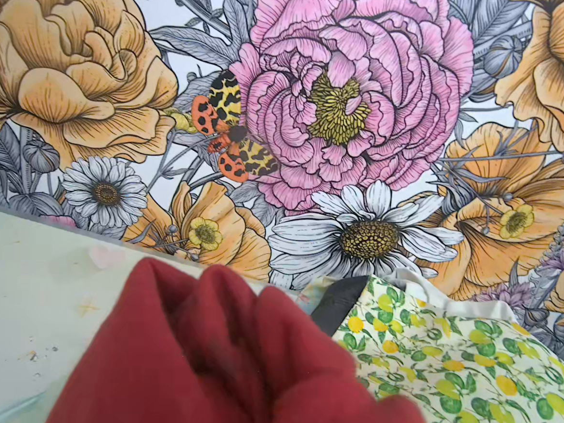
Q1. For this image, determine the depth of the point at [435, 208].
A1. Around 0.558 m.

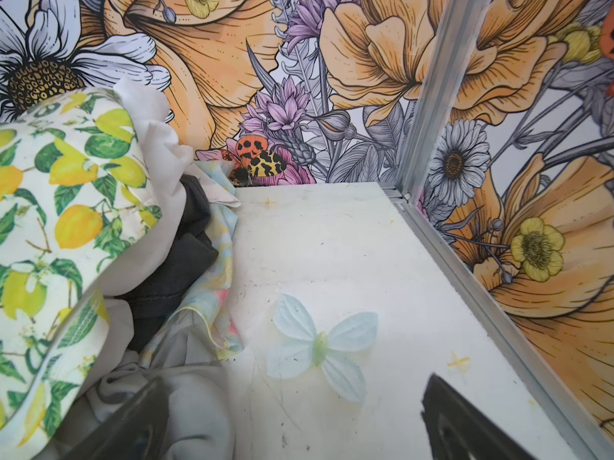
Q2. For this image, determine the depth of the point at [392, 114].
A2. Around 0.451 m.

